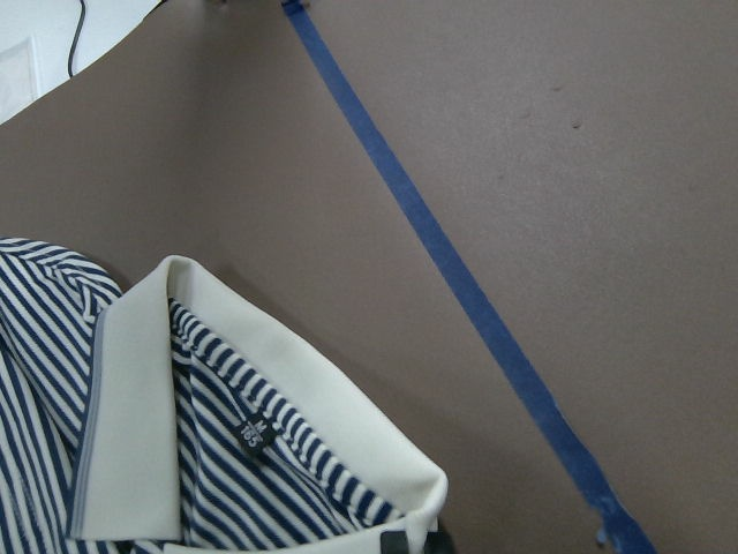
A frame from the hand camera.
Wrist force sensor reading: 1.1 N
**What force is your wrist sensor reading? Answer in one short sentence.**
My wrist force sensor reads 1.1 N.

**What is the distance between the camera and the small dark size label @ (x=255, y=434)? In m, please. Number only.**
0.199

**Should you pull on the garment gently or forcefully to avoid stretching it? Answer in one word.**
Gently

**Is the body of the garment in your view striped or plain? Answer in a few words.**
It is striped.

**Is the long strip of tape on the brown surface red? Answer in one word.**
No

